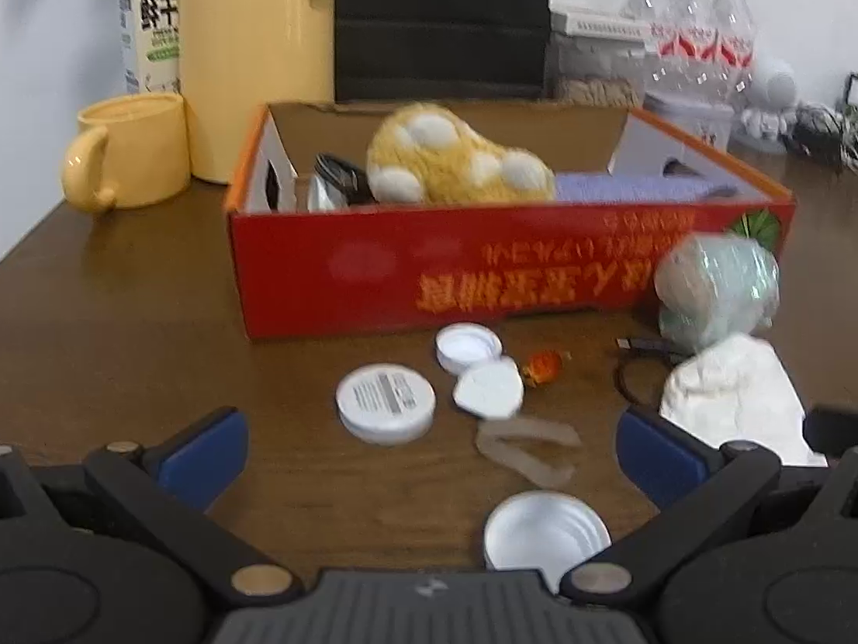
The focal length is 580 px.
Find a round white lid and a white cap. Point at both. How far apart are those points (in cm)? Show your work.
Round white lid: at (385, 400), depth ~ 23.7 cm
White cap: at (546, 531), depth ~ 17.3 cm
Gap across the image ~ 6.4 cm
Depth gap = 23.7 - 17.3 = 6.4 cm
Straight-line distance = sqrt(gap across the image**2 + depth gap**2) = sqrt(6.4**2 + 6.4**2) = 9.1 cm
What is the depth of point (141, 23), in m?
0.468
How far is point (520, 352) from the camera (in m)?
0.285
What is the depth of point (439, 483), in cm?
21.1
